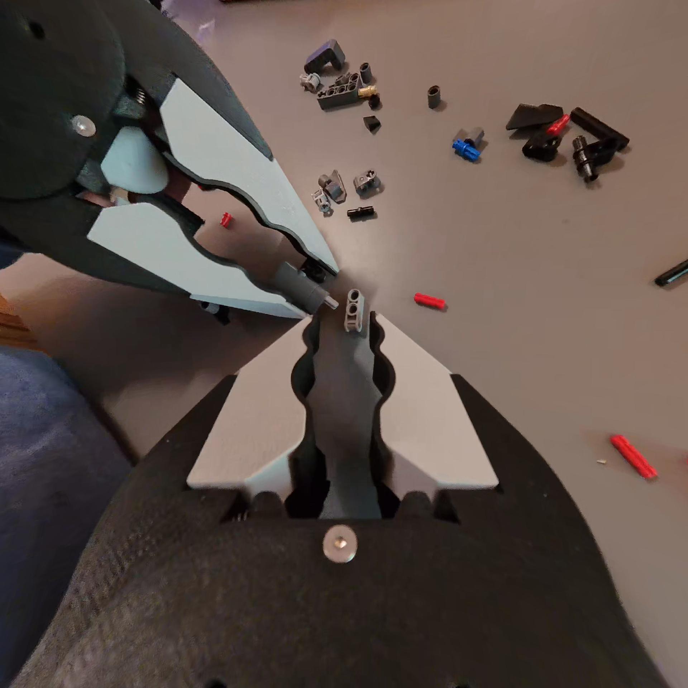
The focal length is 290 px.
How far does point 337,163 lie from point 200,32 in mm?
267

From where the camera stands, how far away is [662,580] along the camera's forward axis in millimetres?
100

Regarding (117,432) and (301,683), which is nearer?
(301,683)

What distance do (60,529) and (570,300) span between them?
26.7cm

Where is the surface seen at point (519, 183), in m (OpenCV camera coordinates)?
(0.090, -0.083, 0.149)

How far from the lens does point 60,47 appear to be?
9.0 cm

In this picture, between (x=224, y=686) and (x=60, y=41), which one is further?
(x=60, y=41)

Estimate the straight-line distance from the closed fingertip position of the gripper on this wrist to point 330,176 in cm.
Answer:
10.5

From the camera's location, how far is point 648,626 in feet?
0.323

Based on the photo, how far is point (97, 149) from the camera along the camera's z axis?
106 millimetres

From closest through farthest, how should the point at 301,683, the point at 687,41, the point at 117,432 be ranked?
the point at 301,683, the point at 687,41, the point at 117,432

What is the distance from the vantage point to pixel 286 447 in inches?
2.74

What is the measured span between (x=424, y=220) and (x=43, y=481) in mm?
249

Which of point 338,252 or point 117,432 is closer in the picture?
point 338,252

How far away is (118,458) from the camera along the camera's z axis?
7.61 inches

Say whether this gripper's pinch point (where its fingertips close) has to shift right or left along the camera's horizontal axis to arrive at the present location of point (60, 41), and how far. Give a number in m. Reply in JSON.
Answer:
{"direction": "left", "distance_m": 0.088}

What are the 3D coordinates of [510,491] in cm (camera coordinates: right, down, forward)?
(3.5, 3.1, 6.2)

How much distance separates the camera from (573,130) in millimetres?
145

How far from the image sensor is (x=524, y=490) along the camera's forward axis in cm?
6.2

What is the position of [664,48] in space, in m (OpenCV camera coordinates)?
(0.153, -0.141, 0.138)

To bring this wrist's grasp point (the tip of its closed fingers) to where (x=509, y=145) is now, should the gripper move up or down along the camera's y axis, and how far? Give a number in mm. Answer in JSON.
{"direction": "up", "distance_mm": 92}

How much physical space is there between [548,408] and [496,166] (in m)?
0.127

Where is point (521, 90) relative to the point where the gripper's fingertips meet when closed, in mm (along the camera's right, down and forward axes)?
(97, -125, 7)

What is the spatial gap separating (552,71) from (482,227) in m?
0.095

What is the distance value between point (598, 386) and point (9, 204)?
0.755 feet

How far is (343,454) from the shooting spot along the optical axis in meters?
0.150

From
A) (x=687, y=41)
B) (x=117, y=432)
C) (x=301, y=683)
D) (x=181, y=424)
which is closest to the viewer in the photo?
(x=301, y=683)
